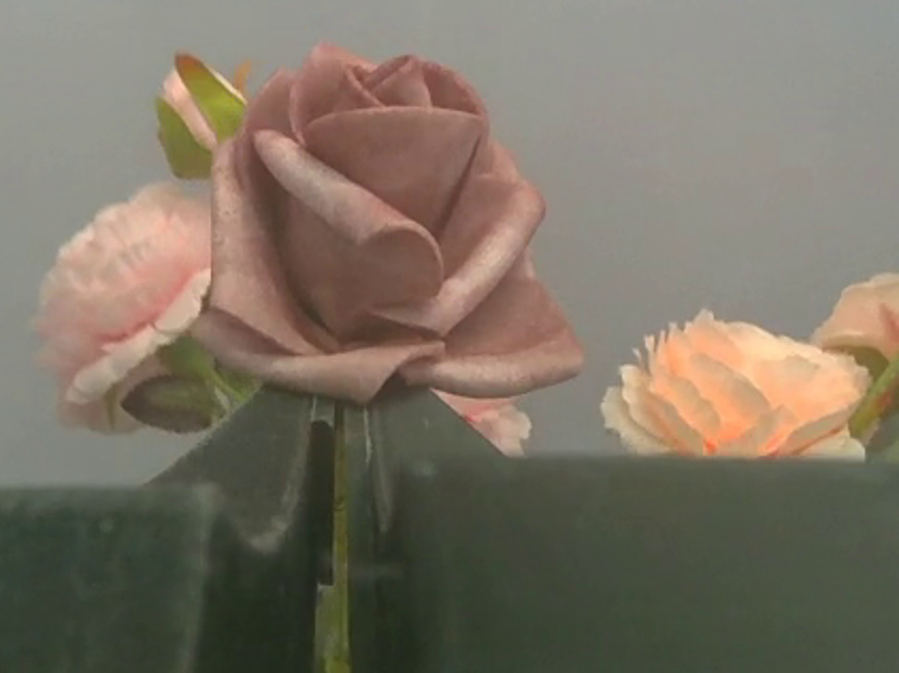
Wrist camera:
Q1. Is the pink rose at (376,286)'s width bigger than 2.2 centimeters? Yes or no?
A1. yes

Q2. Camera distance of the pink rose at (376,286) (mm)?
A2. around 110 millimeters

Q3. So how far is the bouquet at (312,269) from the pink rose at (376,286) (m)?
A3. around 0.008 meters

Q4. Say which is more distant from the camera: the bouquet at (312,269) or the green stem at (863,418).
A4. the green stem

